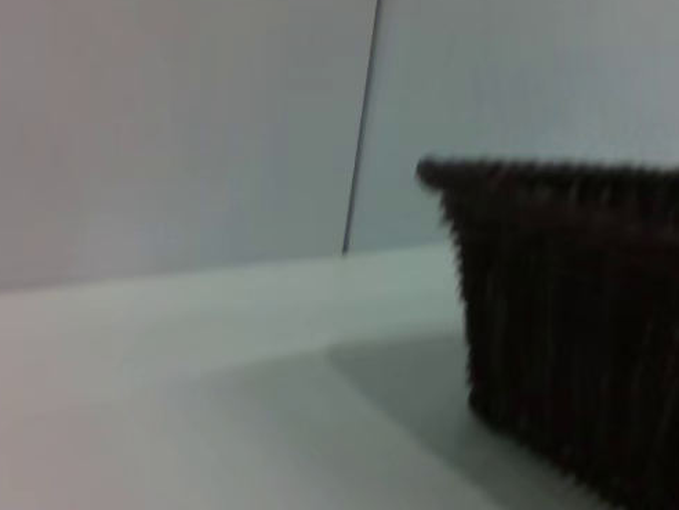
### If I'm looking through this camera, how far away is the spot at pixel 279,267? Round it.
Depth: 18in.

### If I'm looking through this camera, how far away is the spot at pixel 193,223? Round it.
Depth: 16in.

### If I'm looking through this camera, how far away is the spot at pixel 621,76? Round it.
Depth: 23in.

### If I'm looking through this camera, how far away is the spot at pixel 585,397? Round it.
Depth: 10in.

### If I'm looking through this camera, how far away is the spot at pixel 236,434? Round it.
Depth: 11in.

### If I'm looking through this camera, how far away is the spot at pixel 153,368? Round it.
Depth: 13in.

